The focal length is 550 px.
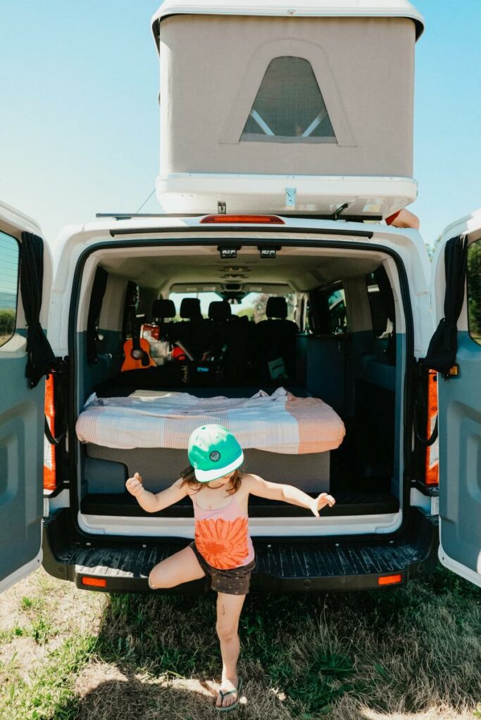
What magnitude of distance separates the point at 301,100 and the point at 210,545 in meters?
2.23

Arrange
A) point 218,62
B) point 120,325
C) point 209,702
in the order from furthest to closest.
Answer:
point 120,325
point 218,62
point 209,702

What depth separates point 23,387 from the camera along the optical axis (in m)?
2.38

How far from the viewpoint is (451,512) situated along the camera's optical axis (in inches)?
99.5

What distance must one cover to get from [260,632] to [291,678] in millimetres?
338

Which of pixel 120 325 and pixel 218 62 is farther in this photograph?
pixel 120 325

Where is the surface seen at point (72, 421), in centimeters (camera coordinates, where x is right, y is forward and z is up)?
(-83, 271, -30)

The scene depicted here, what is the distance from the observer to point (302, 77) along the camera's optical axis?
2826mm

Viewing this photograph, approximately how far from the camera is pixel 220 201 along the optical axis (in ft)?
9.28

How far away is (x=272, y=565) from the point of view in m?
2.47

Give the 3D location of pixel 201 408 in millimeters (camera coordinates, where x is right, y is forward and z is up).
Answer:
(-224, 3131, -278)

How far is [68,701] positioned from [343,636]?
1308mm

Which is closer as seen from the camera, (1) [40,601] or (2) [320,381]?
(1) [40,601]

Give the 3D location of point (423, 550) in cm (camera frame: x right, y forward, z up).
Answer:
(84, 253, -87)

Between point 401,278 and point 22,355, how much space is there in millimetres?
1821

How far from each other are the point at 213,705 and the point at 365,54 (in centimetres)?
310

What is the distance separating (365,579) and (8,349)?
1818mm

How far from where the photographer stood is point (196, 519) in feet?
7.59

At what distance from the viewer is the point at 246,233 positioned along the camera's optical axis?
269cm

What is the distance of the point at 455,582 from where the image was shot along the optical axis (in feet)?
10.8

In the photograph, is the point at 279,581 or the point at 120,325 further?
the point at 120,325

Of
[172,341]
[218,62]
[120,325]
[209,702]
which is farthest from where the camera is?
[172,341]

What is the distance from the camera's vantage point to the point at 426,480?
264 cm
